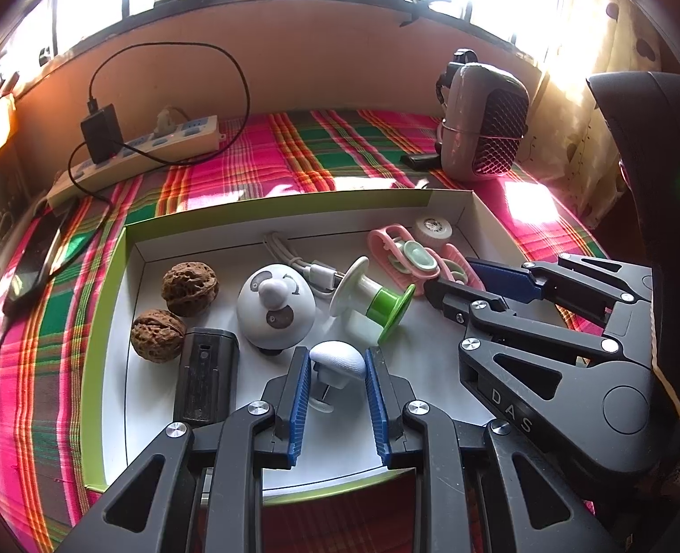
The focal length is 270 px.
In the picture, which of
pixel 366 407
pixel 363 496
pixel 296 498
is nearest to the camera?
pixel 296 498

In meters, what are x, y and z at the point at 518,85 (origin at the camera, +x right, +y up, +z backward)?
(0.186, 0.201, -0.186)

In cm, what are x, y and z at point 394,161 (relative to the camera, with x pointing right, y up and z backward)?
(6.0, 12.6, -27.7)

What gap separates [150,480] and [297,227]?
0.154 meters

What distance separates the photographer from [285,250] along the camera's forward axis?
0.519 ft

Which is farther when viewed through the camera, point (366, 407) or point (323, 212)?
point (323, 212)

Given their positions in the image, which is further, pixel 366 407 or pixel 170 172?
pixel 170 172

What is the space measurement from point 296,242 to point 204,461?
0.139 meters

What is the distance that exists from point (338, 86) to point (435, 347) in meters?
0.410

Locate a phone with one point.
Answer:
[30,268]

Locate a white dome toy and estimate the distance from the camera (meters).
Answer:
[275, 308], 0.122 meters

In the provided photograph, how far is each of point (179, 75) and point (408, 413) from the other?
1.492 feet

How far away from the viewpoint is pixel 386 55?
1.086 ft

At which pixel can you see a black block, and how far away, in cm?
(206, 375), 9.8 cm

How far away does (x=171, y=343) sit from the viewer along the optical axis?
4.18 inches

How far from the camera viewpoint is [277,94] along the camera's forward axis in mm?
345

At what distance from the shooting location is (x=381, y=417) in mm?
74

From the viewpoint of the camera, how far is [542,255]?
0.670ft

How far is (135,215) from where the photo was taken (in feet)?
0.619

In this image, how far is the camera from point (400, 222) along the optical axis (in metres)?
0.187
